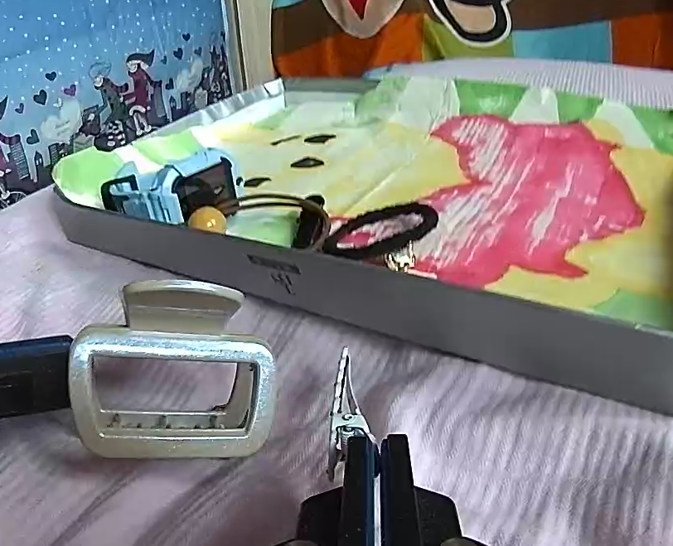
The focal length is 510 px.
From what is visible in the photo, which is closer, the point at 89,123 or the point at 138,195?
the point at 138,195

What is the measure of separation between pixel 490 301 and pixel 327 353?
0.07 m

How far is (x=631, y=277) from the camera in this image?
197 millimetres

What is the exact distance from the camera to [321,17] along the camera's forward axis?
4.460 feet

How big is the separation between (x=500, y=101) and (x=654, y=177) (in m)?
0.13

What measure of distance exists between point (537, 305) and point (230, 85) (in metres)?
1.38

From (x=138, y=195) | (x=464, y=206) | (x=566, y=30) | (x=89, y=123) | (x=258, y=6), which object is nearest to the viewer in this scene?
(x=138, y=195)

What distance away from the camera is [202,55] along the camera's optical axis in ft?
3.75

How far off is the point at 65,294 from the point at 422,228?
0.18m

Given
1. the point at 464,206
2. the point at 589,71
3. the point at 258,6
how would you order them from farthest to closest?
1. the point at 258,6
2. the point at 589,71
3. the point at 464,206

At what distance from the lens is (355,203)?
10.88 inches

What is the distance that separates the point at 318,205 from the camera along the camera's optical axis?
0.25 metres

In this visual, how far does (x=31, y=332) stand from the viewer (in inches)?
8.14

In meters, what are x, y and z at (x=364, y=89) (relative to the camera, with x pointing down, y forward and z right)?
(-0.153, 0.405, 0.021)

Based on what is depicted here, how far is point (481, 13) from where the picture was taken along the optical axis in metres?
1.29

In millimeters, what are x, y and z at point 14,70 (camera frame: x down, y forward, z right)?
(-384, 748, -592)

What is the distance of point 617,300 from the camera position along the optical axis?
185mm

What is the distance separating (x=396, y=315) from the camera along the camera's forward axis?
0.565ft

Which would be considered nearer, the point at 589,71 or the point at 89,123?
the point at 589,71

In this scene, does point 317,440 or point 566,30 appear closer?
point 317,440

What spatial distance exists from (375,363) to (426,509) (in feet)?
0.31

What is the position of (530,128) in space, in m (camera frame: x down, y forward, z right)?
(-0.103, 0.326, 0.133)

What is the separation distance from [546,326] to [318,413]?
0.258ft
